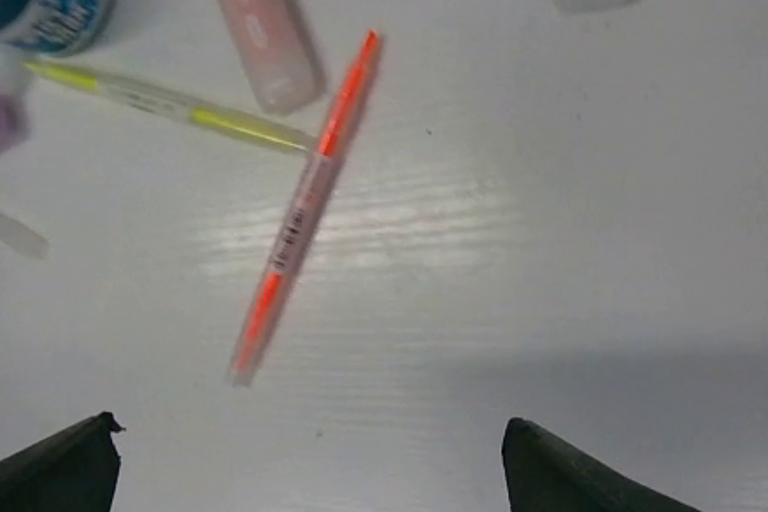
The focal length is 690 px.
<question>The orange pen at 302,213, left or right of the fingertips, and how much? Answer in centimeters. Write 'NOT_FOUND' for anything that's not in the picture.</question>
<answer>left 0.7 cm</answer>
